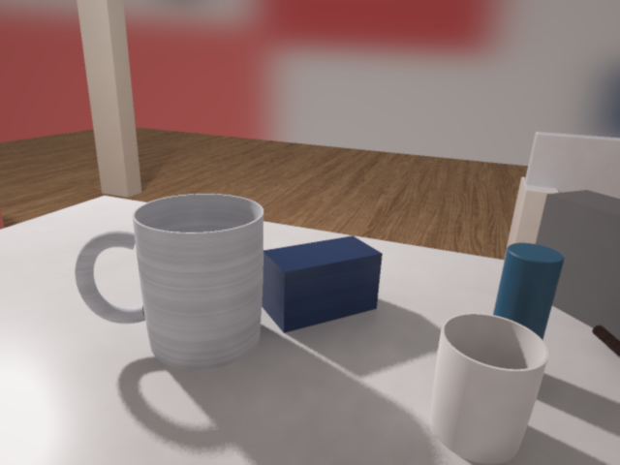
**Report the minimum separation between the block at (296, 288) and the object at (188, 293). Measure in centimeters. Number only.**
1.0

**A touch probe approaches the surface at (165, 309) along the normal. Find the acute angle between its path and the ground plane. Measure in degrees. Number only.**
1

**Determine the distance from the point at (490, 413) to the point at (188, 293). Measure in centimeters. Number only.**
15.9

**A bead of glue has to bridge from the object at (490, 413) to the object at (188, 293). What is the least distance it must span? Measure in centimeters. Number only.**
10.8

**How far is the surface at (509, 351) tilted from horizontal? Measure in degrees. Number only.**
89

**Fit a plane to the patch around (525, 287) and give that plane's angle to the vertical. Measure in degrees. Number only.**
0

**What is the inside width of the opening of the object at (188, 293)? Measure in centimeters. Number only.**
7.3

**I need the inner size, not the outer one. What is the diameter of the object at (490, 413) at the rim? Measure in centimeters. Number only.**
4.4

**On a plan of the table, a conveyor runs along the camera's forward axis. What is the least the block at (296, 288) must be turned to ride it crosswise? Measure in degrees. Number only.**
28

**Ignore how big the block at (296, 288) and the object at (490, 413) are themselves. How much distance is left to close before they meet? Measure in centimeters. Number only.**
9.5

